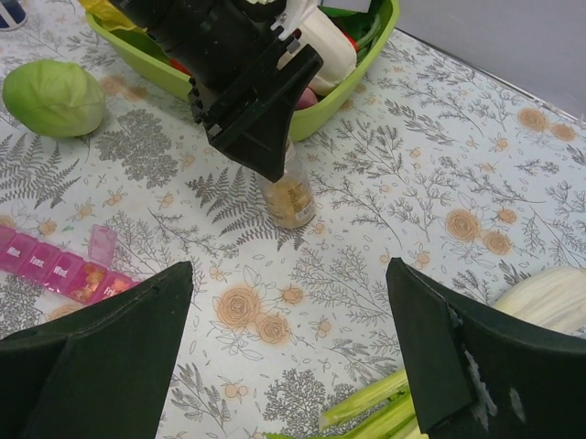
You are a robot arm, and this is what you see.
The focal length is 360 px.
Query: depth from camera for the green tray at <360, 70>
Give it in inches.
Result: 15.8 inches
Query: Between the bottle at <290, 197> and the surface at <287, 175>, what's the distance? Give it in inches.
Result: 1.0 inches
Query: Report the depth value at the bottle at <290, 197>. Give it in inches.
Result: 13.8 inches
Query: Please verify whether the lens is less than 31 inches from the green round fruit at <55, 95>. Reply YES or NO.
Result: YES
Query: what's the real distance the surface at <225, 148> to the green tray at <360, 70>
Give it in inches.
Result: 8.4 inches
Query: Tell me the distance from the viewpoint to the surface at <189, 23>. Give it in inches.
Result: 8.6 inches
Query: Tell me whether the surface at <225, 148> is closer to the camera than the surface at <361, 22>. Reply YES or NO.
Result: YES
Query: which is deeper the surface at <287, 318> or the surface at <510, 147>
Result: the surface at <510, 147>
